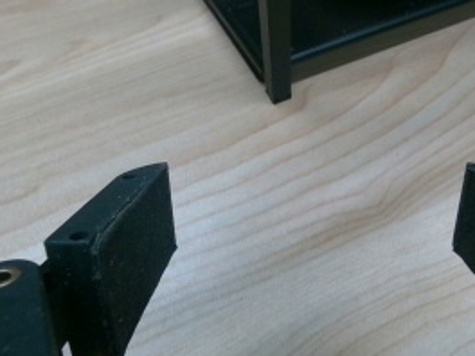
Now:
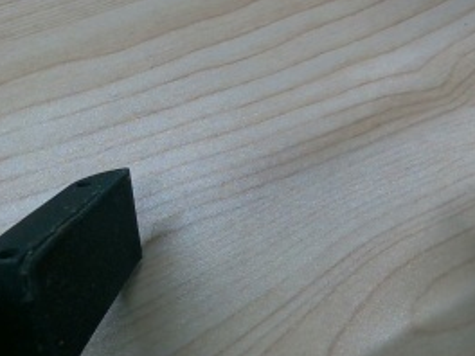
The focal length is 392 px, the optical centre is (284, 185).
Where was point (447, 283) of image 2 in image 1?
out of view
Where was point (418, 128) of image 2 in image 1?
[359, 240]
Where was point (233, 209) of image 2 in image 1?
[222, 307]
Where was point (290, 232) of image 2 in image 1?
[264, 325]
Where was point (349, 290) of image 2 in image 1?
out of view
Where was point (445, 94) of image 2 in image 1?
[380, 211]
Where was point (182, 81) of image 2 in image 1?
[186, 207]
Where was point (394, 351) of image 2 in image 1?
out of view
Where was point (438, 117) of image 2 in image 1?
[374, 230]
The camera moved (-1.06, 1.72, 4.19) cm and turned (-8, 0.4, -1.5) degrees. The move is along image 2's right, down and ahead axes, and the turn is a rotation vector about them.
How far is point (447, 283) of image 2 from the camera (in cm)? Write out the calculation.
Same point in image 1: out of view, so can't triangulate
Estimated depth ≈ 9.4 cm
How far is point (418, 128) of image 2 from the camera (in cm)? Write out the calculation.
Same point in image 1: (359, 240)
Lens distortion: small
Corrected for the turn = (359, 240) rotated by (8, -0.4, 1.5) degrees = (355, 187)
Disparity in x = 355 − 418 = -63 px
Pixels from centre = 355 − 284 = 71 px
Depth = (focal length × move right − pixels from centre × move ahead) / disparity = (392 × (-1.06) − 71 × 4.19) / (-63) = (-415.52 − 297.49) / (-63) = -713.01 / (-63) = 11.3 cm
